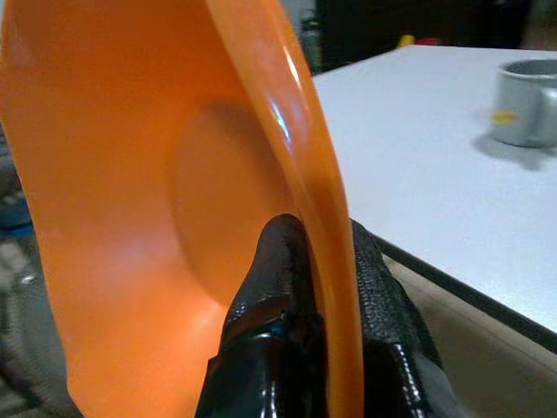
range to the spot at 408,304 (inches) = 2.6
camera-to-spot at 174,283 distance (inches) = 6.9
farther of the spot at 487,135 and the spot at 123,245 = spot at 487,135
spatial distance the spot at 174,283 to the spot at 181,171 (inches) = 2.1
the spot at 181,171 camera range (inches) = 6.4
